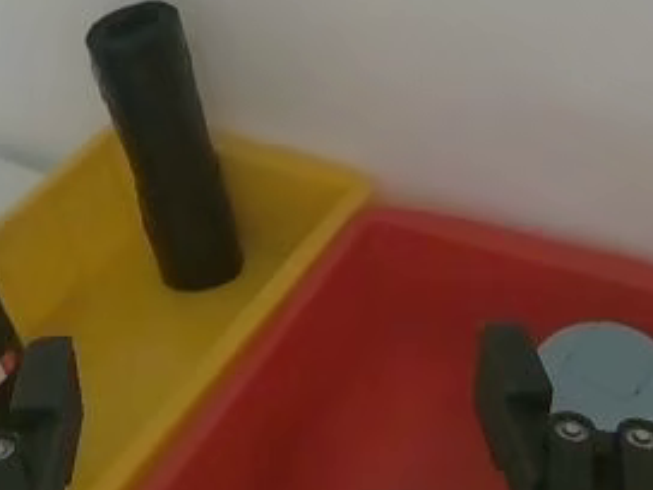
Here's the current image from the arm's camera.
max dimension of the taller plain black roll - 15.7 centimeters.
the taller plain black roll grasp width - 4.0 centimeters.
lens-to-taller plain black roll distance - 43.3 centimeters.
